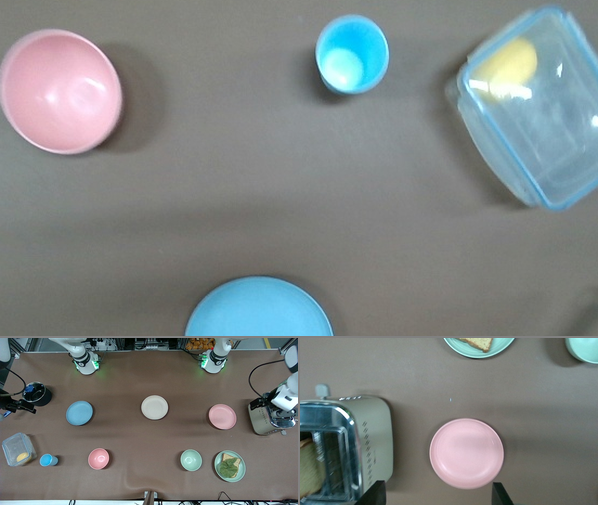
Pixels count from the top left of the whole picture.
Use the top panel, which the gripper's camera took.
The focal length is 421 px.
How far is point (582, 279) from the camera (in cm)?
57.4
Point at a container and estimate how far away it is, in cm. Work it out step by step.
Pixel: (548, 105)
Opposite edges: (495, 33), (592, 190)
Apparent size = √((592 − 495)² + (190 − 33)²) = 185 px
True size ≈ 21.7 cm
Distance = focal length × true size / apparent size = 421 × 21.7 / 185 = 49.4 cm
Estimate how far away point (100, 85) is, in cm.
51.6
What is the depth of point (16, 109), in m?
0.494
